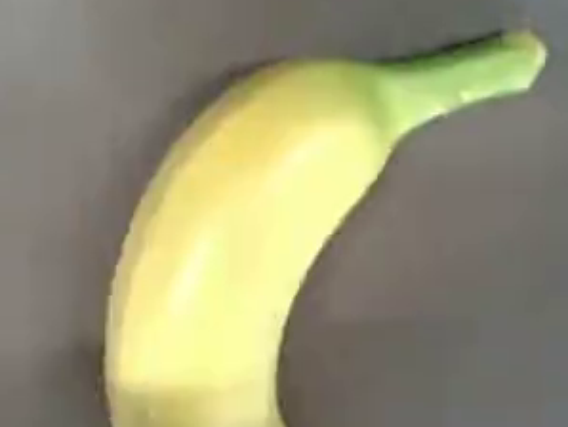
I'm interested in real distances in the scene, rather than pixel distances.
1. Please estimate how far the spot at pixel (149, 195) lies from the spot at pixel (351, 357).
about 6.9 cm
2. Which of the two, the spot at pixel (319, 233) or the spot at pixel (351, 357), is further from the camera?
the spot at pixel (351, 357)
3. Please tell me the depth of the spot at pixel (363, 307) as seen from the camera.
about 18.8 cm
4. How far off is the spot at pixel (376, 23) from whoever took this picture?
about 17.1 cm
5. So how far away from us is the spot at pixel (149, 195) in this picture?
about 16.3 cm
